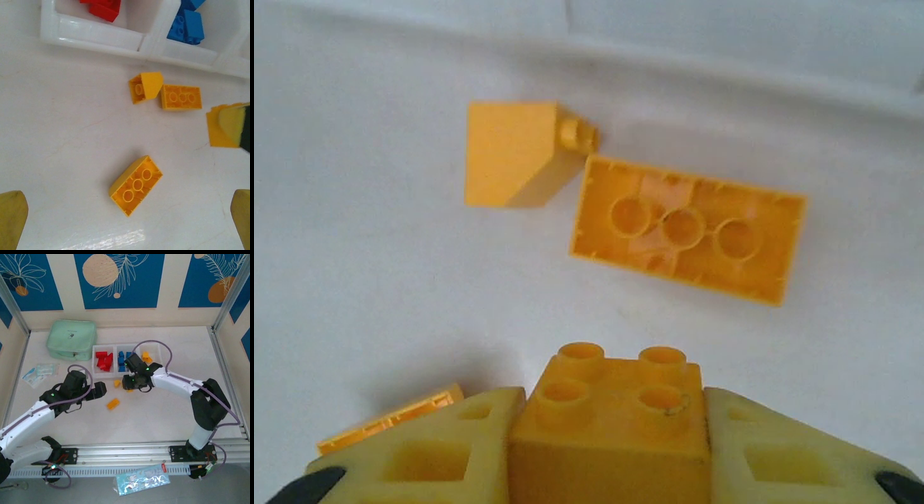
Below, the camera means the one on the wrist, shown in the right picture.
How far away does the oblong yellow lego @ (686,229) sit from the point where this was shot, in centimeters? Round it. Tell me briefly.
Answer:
The oblong yellow lego @ (686,229) lies at roughly 15 centimeters from the camera.
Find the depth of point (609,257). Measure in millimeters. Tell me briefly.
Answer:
The z-distance from the camera to point (609,257) is 152 millimeters.
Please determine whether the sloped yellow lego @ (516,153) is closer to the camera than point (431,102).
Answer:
Yes
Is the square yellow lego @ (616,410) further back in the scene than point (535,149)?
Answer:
No
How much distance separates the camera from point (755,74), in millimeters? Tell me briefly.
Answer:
The camera sees point (755,74) at a depth of 124 millimeters.
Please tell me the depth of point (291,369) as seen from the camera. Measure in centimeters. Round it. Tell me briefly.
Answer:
Point (291,369) sits 22 centimeters from the camera.
